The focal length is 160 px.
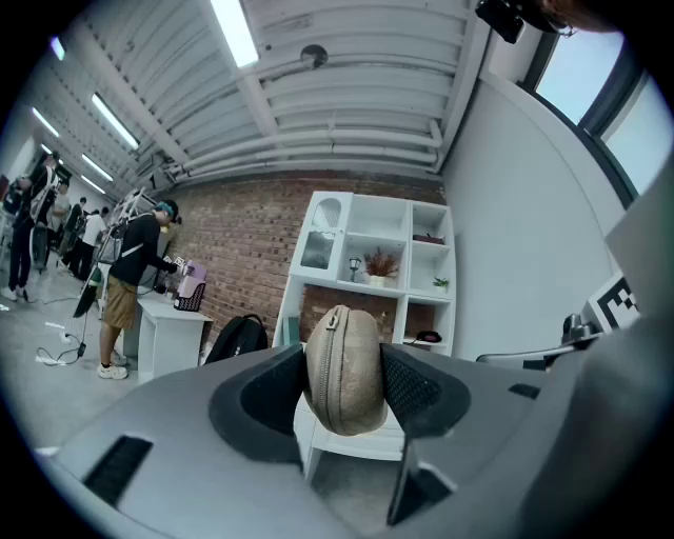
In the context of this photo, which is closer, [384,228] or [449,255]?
[449,255]

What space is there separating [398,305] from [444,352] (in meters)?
0.385

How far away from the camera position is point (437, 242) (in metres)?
0.940

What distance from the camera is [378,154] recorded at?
1.279 meters

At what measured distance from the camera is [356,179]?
1.548 metres

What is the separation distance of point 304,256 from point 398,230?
76.2cm

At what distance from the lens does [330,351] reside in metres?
0.075

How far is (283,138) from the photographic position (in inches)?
49.76

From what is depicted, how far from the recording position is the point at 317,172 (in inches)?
65.04

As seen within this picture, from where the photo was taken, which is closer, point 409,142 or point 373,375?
point 373,375

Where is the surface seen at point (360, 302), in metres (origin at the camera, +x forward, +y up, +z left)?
(1.143, -0.269, -0.170)

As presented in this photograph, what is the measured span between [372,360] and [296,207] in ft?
5.301

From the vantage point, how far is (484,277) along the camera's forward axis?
0.723m

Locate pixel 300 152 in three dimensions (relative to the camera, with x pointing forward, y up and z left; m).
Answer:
(1.389, 1.159, 0.374)

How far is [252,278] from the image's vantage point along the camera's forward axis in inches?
51.79

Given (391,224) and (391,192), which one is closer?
(391,224)

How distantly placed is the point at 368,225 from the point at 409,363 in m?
1.259

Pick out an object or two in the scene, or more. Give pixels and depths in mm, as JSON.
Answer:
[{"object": "tan zippered pouch", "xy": [342, 358], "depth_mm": 72}]
